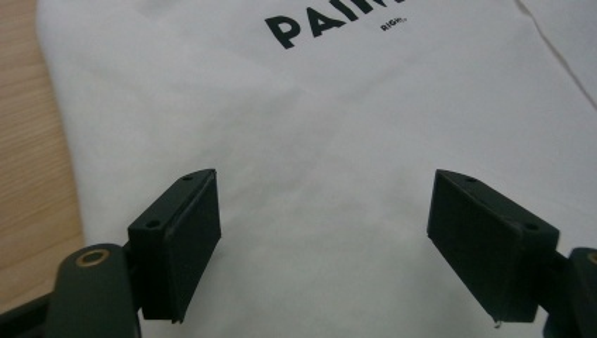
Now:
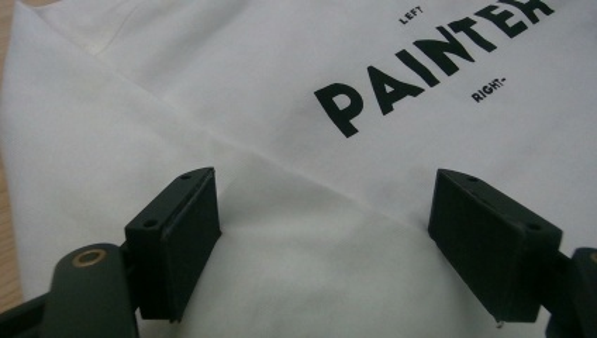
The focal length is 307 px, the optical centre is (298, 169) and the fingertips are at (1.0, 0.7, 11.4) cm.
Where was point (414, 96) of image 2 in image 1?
[338, 27]
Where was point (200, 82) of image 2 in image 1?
[183, 15]
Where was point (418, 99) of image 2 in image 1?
[341, 28]
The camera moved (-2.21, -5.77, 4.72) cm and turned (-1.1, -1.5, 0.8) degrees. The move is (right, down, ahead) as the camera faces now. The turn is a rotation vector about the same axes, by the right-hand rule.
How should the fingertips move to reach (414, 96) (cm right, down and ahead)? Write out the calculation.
In image 1: (338, 27)
Lens distortion: small
With the camera's turn undone = (338, 27) rotated by (1.1, 1.5, -0.8) degrees = (345, 19)
Disparity in y = 19 - 96 = -77 px
Pixels from centre = 19 - 169 = -150 px
Depth = (focal length * move down - pixels from centre * move ahead) / disparity = (307 * (-5.77) - (-150) * 4.72) / (-77) = (-1771.39 - (-708)) / (-77) = -1063.39 / (-77) = 13.8 cm
Right of the camera = (x - centre x) * depth / focal length = (414 - 298) * 13.8 / 307 = 5.2 cm
Down from the camera = (y - centre y) * depth / focal length = (96 - 169) * 13.8 / 307 = -3.3 cm
Offset = (right, down, depth) - fingertips = (5.2, -3.3, 13.8) - (1.0, 0.7, 11.4) = (4.2, -4.0, 2.4) cm
Between the fingers? no
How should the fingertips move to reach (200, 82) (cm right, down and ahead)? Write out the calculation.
In image 1: (183, 15)
Lens distortion: small
With the camera's turn undone = (183, 15) rotated by (1.1, 1.5, -0.8) degrees = (189, 11)
Disparity in y = 11 - 82 = -71 px
Pixels from centre = 11 - 169 = -158 px
Depth = (focal length * move down - pixels from centre * move ahead) / disparity = (307 * (-5.77) - (-158) * 4.72) / (-71) = (-1771.39 - (-745.76)) / (-71) = -1025.63 / (-71) = 14.4 cm
Right of the camera = (x - centre x) * depth / focal length = (200 - 298) * 14.4 / 307 = -4.6 cm
Down from the camera = (y - centre y) * depth / focal length = (82 - 169) * 14.4 / 307 = -4.1 cm
Offset = (right, down, depth) - fingertips = (-4.6, -4.1, 14.4) - (1.0, 0.7, 11.4) = (-5.6, -4.8, 3.0) cm
Between the fingers? no
